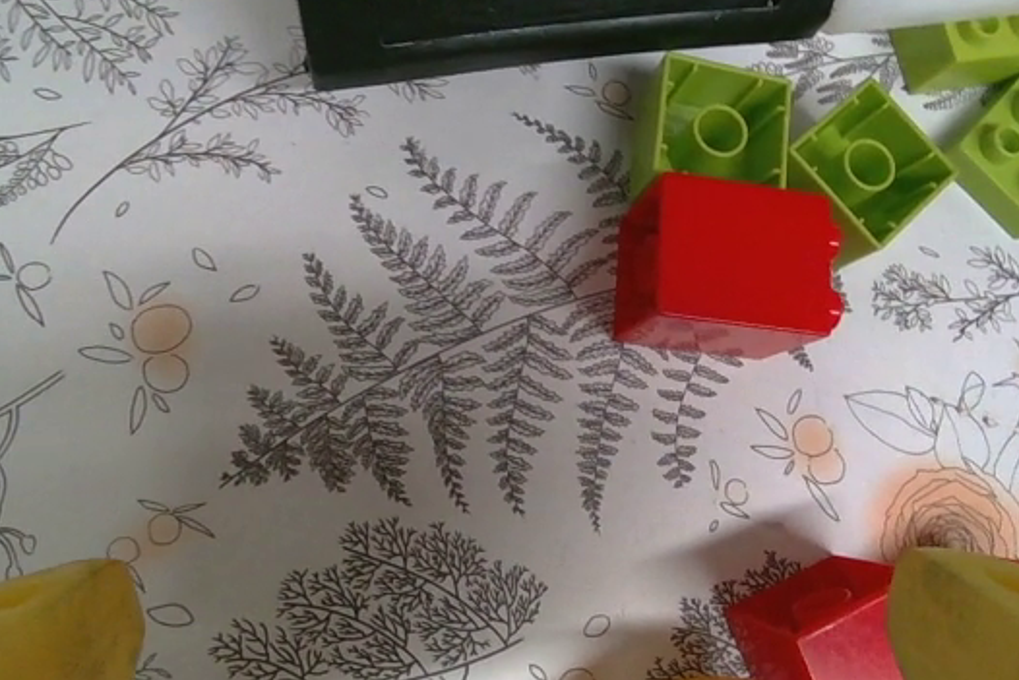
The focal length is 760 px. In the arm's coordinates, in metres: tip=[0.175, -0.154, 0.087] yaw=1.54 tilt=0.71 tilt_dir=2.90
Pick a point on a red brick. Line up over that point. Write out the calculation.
Red brick: pixel (725, 264)
Spot straight below the gripper: (450, 551)
Gap right in the picture ≈ 0.054 m
Gap up in the picture ≈ 0.058 m
Picture right, in the arm's axes = (cos(yaw), sin(yaw)) = (cos(1.54), sin(1.54)) = (0.031, 1.000)
Picture up, in the arm's axes = (-sin(yaw), cos(yaw)) = (-1.000, 0.031)
Move = gap right × picture right + gap up × picture up = 0.054 × (0.031, 1.000) + 0.058 × (-1.000, 0.031) = (-0.056, 0.056) m
Goal = tip + move = (0.175, -0.154) + (-0.056, 0.056) = (0.119, -0.098) m
Distance to move = √((-0.056)² + 0.056²) = 0.079 m
Lined up before the move (within 0.02 m)? 0.079 ≥ 0.02, so no
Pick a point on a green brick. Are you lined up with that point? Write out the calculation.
Green brick: pixel (721, 134)
Spot straight below the gripper: (450, 551)
Gap right in the picture ≈ 0.064 m
Gap up in the picture ≈ 0.095 m
Picture right, in the arm's axes = (cos(yaw), sin(yaw)) = (cos(1.54), sin(1.54)) = (0.031, 1.000)
Picture up, in the arm's axes = (-sin(yaw), cos(yaw)) = (-1.000, 0.031)
Move = gap right × picture right + gap up × picture up = 0.064 × (0.031, 1.000) + 0.095 × (-1.000, 0.031) = (-0.093, 0.067) m
Goal = tip + move = (0.175, -0.154) + (-0.093, 0.067) = (0.082, -0.087) m
Distance to move = √((-0.093)² + 0.067²) = 0.115 m
Lined up (within 0.02 m)? 0.115 ≥ 0.02, so no
